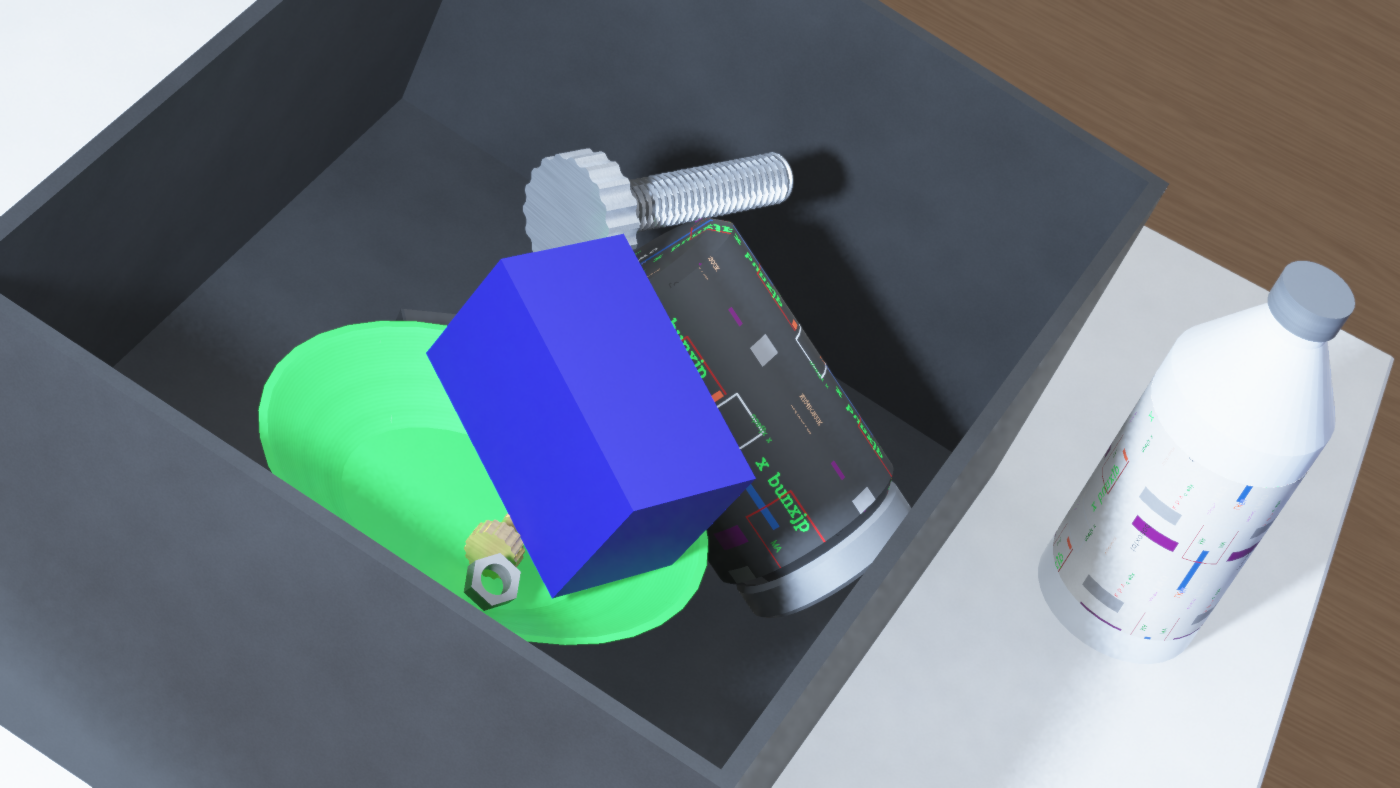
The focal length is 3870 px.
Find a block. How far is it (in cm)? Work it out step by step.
Location: (588, 414)
Opposite edges: (507, 258), (667, 565)
Size in the image = sqrt((667 - 507)**2 + (565 - 258)**2) = 346 px
Physical size ~ 12.1 cm
Depth = focal length * physical size / size in the image = 3870 * 12.1 / 346 = 135.3 cm
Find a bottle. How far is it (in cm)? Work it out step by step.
Location: (1199, 472)
Opposite edges: (1134, 407), (1282, 506)
Size in the image = sqrt((1282 - 1134)**2 + (506 - 407)**2) = 178 px
Physical size ~ 6.8 cm
Depth = focal length * physical size / size in the image = 3870 * 6.8 / 178 = 147.8 cm
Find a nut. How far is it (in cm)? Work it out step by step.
Location: (505, 575)
Opposite edges: (473, 563), (510, 600)
Size in the image = sqrt((510 - 473)**2 + (600 - 563)**2) = 52 px
Physical size ~ 1.8 cm
Depth = focal length * physical size / size in the image = 3870 * 1.8 / 52 = 134.0 cm
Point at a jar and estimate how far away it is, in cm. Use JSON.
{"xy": [777, 425], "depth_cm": 141.1}
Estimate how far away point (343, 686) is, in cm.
124.1
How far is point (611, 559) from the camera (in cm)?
129.2
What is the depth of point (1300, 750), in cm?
278.9
